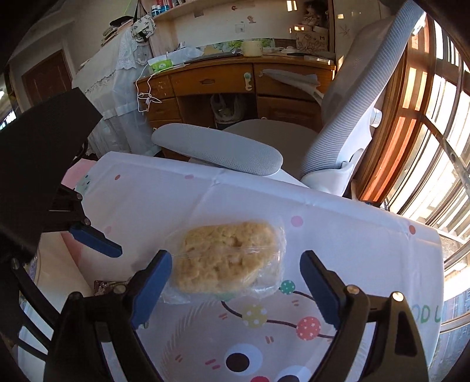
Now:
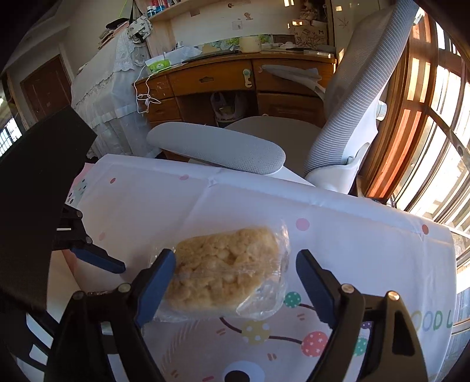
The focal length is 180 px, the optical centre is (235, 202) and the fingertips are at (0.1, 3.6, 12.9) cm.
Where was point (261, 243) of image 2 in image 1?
[262, 234]
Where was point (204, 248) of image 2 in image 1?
[213, 235]
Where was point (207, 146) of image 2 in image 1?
[210, 148]
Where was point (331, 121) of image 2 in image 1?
[328, 126]
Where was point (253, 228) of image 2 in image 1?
[255, 222]
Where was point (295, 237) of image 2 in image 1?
[290, 232]
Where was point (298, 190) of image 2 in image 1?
[294, 191]
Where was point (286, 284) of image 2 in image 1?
[283, 272]
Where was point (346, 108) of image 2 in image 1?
[342, 115]
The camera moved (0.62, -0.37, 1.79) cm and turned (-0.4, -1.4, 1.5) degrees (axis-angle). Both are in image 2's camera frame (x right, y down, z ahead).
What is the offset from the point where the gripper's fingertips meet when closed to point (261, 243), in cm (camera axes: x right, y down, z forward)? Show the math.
Same point in image 1: (262, 234)
Lens distortion: small
With the camera's turn undone = (262, 234) rotated by (0.4, 1.4, -1.5) degrees = (267, 232)
Shift in y = 232 - 243 = -11 px
Pixels from centre = 232 - 202 = 30 px
Depth = (focal length · move down - pixels from centre · move ahead) / shift = (180 · (-0.37) - 30 · 1.79) / (-11) = (-66.6 - 53.7) / (-11) = -120.3 / (-11) = 10.9 cm
Right of the camera = (x - centre x) · depth / focal length = (261 - 235) · 10.9 / 180 = 1.6 cm
Down from the camera = (y - centre y) · depth / focal length = (243 - 202) · 10.9 / 180 = 2.5 cm
Offset = (right, down, depth) - fingertips = (1.6, 2.5, 10.9) - (0.1, 3.6, 12.9) = (1.5, -1.1, -2.0) cm
Between the fingers? maybe
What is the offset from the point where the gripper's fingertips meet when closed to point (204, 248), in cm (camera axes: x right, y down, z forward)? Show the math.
Same point in image 1: (213, 235)
Lens distortion: too large to triangulate
Depth ≈ 12.0 cm
Right of the camera = (x - centre x) · depth / focal length = (204 - 235) · 12.0 / 180 = -2.1 cm
Down from the camera = (y - centre y) · depth / focal length = (248 - 202) · 12.0 / 180 = 3.1 cm
Offset = (right, down, depth) - fingertips = (-2.1, 3.1, 12.0) - (0.1, 3.6, 12.9) = (-2.2, -0.5, -0.9) cm
Between the fingers? maybe
